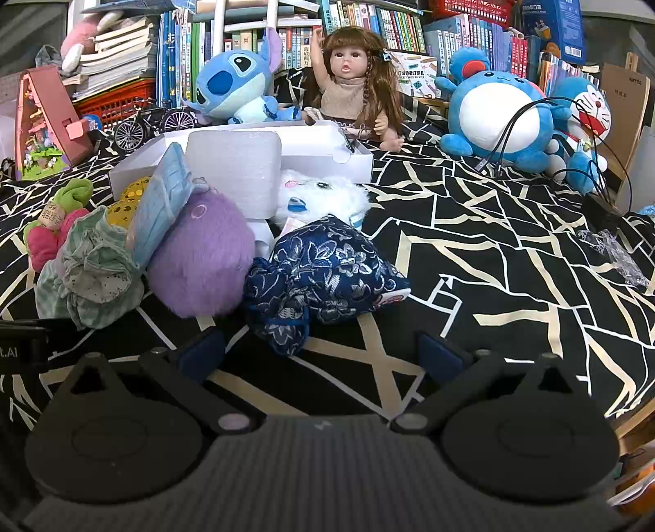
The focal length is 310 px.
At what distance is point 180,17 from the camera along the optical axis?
1.398 ft

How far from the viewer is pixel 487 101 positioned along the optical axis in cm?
41.3

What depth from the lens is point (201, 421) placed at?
0.199 feet

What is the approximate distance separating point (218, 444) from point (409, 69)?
0.69 metres

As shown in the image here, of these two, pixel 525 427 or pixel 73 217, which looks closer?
pixel 525 427

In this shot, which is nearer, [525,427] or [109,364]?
[525,427]

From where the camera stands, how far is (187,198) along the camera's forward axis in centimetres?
13.4

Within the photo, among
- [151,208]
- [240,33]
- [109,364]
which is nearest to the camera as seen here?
[109,364]

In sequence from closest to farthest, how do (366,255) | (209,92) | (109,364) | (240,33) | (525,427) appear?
(525,427)
(109,364)
(366,255)
(209,92)
(240,33)

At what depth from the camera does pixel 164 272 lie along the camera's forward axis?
15.0 cm

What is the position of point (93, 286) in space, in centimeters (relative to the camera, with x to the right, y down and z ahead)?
(-12.8, 1.4, 13.5)

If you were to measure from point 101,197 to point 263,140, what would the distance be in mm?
269

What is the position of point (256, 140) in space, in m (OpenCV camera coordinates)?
(-0.044, -0.080, 0.187)

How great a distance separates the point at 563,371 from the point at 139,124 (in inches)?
27.59

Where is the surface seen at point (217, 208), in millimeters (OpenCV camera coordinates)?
(-53, -27, 145)

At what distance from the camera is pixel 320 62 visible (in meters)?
0.46

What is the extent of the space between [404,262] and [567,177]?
1.630ft

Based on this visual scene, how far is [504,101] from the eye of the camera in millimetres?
396

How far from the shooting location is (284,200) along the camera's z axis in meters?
0.22

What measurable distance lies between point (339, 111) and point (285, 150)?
6.32 inches

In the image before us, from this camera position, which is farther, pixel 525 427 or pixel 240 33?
pixel 240 33

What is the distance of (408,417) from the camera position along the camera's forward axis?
0.06 m

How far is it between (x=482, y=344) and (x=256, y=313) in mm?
127
